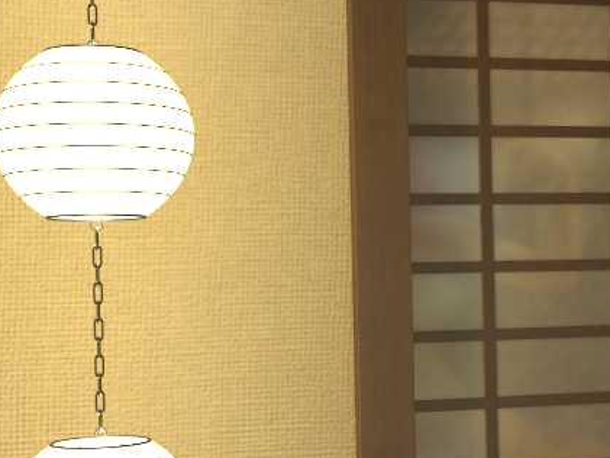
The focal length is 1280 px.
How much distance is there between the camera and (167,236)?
3.10 m

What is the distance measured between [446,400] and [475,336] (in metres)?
0.18

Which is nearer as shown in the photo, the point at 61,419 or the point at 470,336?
the point at 61,419

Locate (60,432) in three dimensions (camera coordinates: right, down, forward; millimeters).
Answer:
(-567, 474, 3038)

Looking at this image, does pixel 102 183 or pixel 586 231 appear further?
pixel 586 231

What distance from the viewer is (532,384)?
3386 millimetres

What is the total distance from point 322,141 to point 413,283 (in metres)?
0.46

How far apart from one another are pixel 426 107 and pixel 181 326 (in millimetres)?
866

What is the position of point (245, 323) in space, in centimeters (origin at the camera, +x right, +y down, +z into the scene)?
(-14, 23, 313)

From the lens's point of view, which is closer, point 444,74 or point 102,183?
point 102,183

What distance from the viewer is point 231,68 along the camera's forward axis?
10.3 ft

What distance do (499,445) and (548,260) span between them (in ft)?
1.68

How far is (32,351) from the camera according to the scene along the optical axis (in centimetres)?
304

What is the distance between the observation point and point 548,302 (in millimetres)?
3403

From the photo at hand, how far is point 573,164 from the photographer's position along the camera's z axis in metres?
3.44

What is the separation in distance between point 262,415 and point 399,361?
0.36m

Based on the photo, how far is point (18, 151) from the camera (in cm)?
228

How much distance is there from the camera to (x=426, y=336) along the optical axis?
10.9 feet

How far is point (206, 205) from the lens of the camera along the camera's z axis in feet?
10.2

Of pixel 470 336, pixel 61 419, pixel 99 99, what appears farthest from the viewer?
pixel 470 336

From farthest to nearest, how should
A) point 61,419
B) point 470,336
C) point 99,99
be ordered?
point 470,336, point 61,419, point 99,99

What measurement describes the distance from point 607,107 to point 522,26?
0.32 meters

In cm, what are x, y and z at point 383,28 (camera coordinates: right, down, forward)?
(19, -49, 317)
